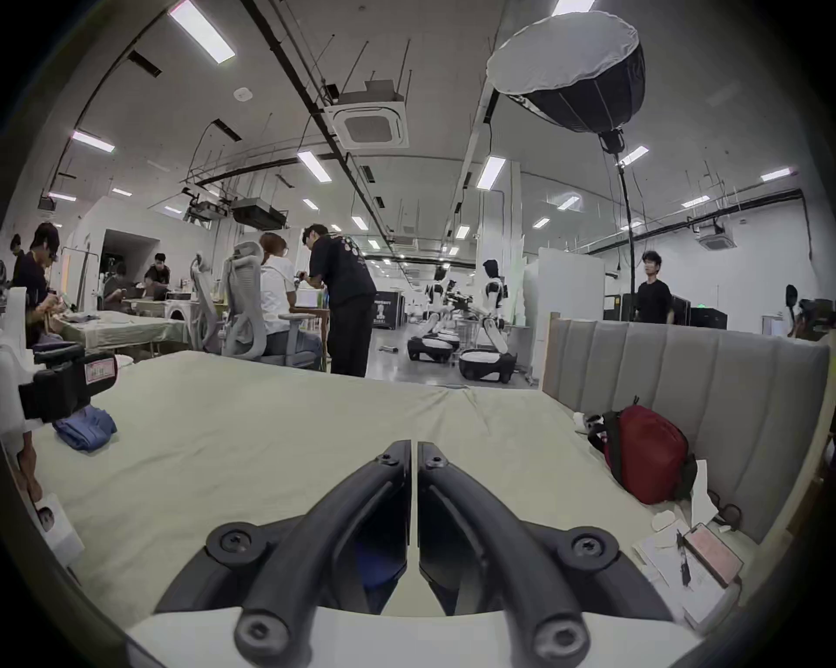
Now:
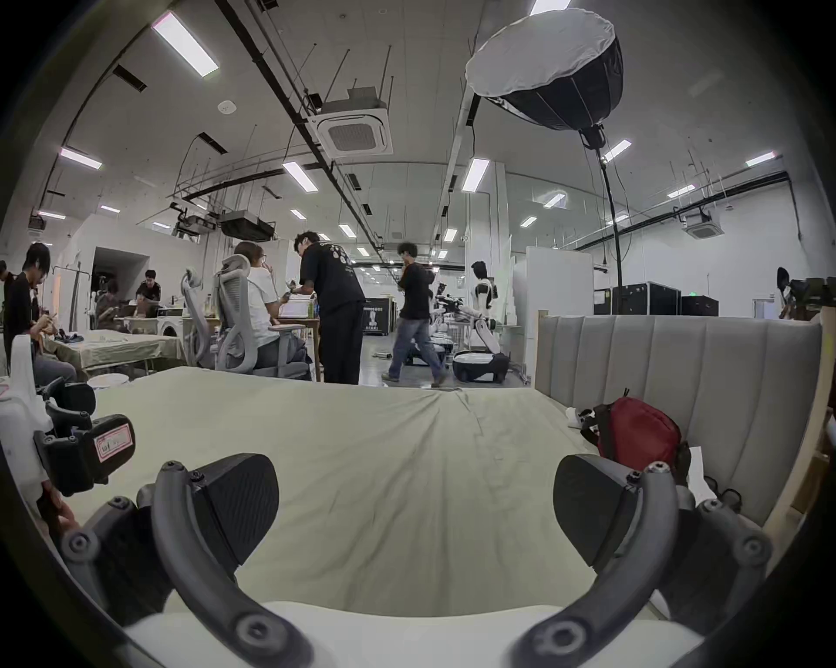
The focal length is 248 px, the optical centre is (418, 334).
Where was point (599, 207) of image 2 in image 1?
[614, 212]
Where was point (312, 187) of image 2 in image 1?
[326, 177]
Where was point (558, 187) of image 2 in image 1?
[573, 189]
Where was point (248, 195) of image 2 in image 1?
[261, 183]
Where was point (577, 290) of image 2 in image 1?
[588, 294]
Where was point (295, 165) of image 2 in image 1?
[310, 155]
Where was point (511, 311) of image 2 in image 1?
[520, 312]
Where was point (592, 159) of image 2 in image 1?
[610, 164]
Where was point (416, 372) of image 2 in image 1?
[423, 368]
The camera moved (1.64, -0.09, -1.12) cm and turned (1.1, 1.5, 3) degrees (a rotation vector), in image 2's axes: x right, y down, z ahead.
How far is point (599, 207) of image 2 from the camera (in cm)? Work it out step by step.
In image 1: (614, 212)
Lens distortion: too large to triangulate
Depth by eye ~ 587.8 cm
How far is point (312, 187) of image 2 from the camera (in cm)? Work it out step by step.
In image 1: (326, 177)
Lens distortion: too large to triangulate
Depth by eye ~ 416.1 cm
